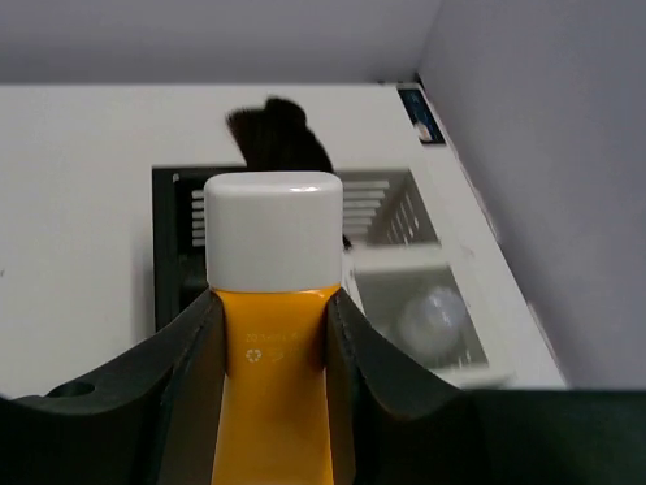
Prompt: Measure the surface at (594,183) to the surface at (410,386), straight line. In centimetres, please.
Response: approx. 45.2 centimeters

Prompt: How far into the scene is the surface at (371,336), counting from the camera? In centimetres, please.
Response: approx. 10.5 centimeters

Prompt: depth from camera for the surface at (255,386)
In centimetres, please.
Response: approx. 13.3 centimeters

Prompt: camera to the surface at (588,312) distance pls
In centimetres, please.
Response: approx. 48.0 centimeters

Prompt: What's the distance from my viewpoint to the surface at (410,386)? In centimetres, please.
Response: approx. 7.9 centimeters

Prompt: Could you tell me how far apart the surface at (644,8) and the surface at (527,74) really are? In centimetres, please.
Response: approx. 13.6 centimeters

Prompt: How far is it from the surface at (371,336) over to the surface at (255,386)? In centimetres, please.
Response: approx. 4.3 centimeters

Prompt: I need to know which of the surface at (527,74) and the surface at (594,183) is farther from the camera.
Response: the surface at (527,74)

